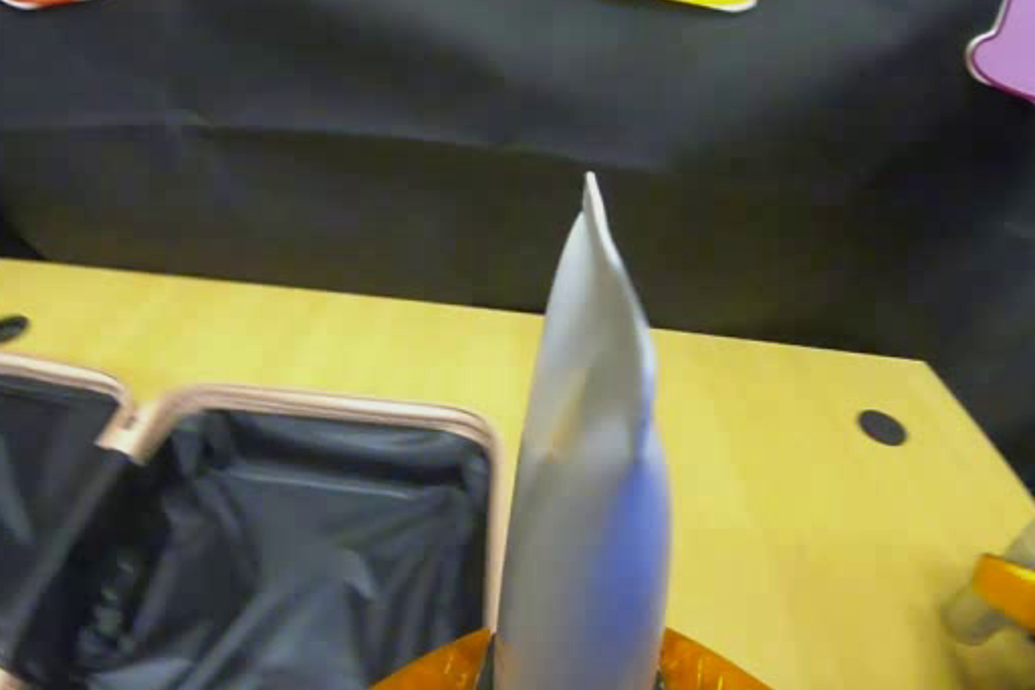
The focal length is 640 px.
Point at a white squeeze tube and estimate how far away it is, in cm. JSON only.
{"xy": [580, 610], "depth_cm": 8.9}
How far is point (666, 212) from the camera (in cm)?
51.2
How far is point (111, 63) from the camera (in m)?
0.386
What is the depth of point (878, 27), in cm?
41.1
